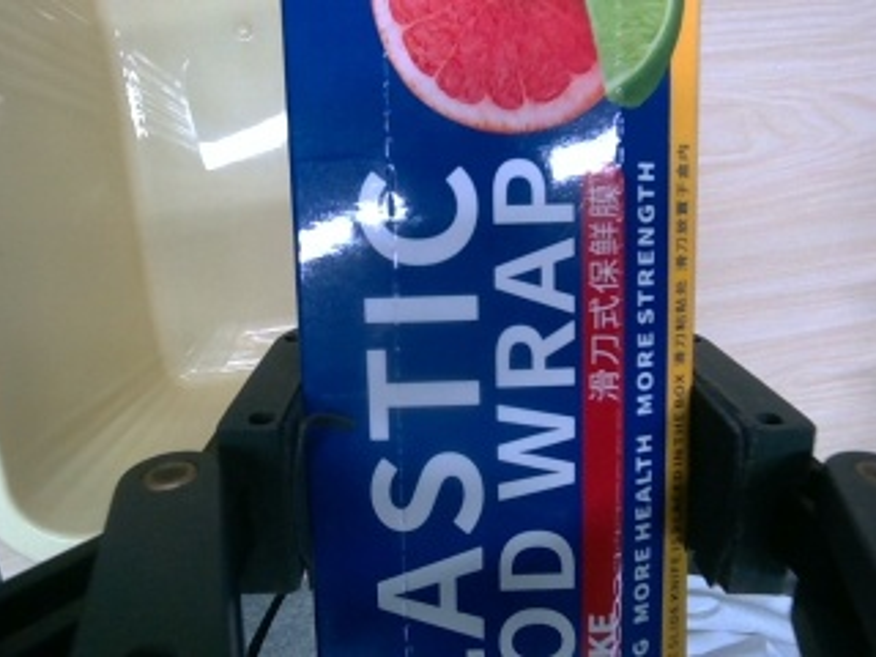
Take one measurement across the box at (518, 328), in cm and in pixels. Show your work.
Real size ≈ 5.2 cm
Endpoints: (302, 328), (691, 328)
Size in the image = 691 - 302 = 389 px
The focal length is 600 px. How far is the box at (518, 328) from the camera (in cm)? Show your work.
Distance from the camera = focal length · real size / size in the image = 600 · 5.2 / 389 = 8.0 cm
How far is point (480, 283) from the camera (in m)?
0.078
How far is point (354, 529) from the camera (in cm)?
8.2
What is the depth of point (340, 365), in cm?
7.9
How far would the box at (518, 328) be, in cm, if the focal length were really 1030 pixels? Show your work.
Distance from the camera = focal length · real size / size in the image = 1030 · 5.2 / 389 = 13.8 cm
